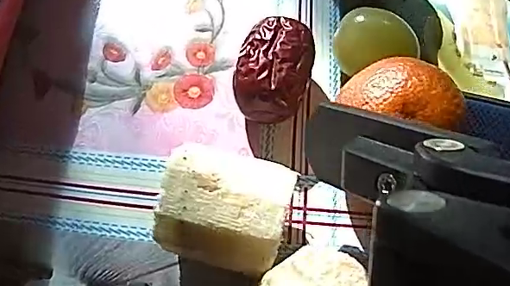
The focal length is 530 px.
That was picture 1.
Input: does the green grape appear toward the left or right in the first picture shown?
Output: right
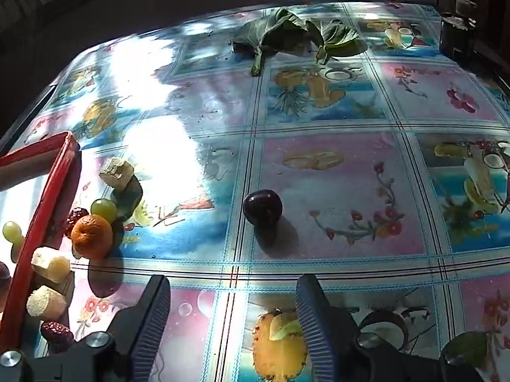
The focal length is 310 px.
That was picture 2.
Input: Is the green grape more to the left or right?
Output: left
